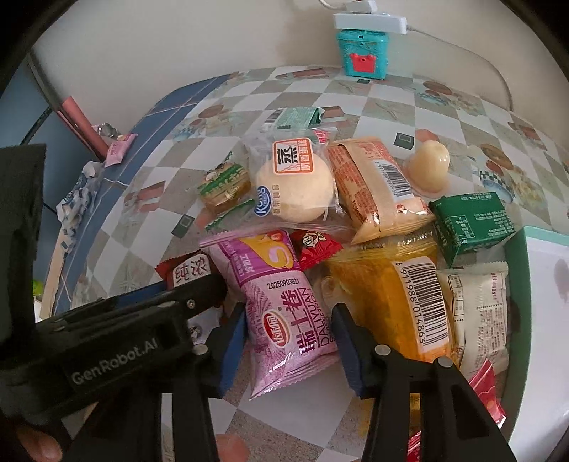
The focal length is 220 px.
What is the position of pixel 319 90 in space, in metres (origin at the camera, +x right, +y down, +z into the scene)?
(0.047, -0.239, 0.260)

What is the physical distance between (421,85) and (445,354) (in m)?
0.39

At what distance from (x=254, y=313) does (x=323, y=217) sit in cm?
8.3

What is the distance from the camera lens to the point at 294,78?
299 millimetres

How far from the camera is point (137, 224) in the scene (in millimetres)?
223

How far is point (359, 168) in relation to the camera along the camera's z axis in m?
0.14

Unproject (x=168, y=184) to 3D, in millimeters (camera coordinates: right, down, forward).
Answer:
(-152, -84, 238)

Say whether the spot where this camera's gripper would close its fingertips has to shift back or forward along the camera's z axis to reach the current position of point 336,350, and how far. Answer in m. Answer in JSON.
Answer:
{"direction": "back", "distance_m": 0.021}

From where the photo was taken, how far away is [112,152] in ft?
1.01

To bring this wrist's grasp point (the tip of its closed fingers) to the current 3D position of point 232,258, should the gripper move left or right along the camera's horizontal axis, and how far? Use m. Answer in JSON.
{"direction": "left", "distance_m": 0.033}

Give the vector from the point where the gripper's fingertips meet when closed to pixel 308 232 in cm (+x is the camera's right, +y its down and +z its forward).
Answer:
(1.2, -4.8, 1.6)

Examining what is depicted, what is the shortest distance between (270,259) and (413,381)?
9.3 centimetres

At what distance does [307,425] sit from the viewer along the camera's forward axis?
0.11m

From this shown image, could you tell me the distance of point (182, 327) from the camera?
0.07 meters

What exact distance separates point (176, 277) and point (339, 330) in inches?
4.64

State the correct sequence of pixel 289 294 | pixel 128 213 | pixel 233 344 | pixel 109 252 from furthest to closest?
1. pixel 128 213
2. pixel 109 252
3. pixel 289 294
4. pixel 233 344

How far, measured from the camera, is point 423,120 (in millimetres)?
194

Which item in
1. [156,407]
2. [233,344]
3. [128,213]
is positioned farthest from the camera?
[128,213]

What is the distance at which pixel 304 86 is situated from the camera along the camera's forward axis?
276 millimetres

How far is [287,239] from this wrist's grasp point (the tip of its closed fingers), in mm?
44

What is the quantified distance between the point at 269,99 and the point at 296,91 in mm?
43

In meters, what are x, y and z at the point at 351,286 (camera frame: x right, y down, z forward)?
(0.037, 0.021, 0.121)

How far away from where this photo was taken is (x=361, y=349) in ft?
0.26

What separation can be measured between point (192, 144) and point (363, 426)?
1.197 feet

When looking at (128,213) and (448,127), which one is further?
(128,213)

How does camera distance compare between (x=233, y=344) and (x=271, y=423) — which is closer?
(x=233, y=344)
